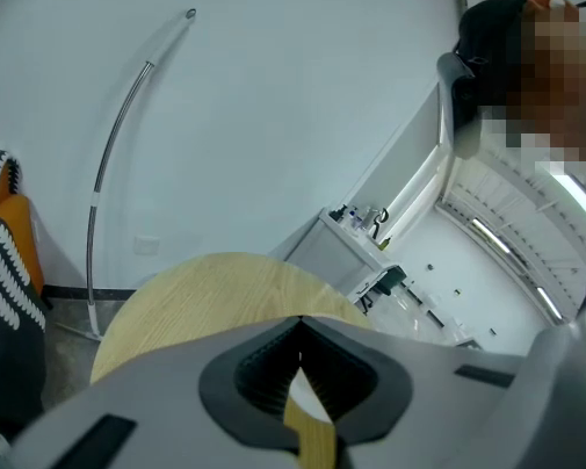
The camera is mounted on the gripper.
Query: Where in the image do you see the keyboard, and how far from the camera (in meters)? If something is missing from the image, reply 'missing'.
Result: missing
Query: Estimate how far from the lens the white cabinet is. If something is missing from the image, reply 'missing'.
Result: 0.973 metres.
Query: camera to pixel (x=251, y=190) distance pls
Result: 0.739 metres.
